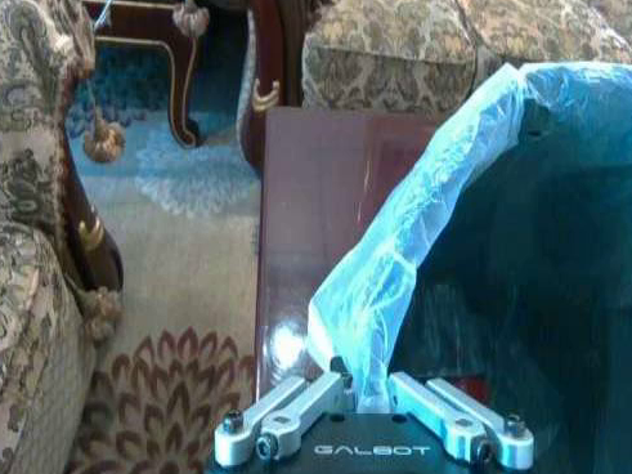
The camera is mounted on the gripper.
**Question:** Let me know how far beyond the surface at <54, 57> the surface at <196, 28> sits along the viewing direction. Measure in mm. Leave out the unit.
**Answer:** 464

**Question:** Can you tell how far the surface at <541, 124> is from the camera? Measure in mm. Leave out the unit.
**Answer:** 209

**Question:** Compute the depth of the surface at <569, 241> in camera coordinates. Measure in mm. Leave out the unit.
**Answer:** 259

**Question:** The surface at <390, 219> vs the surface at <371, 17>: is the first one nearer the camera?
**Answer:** Yep

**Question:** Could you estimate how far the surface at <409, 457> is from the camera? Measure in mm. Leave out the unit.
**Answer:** 124

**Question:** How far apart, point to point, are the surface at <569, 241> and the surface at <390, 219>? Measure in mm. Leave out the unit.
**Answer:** 154

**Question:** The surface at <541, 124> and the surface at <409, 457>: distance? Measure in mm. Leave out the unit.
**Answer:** 154

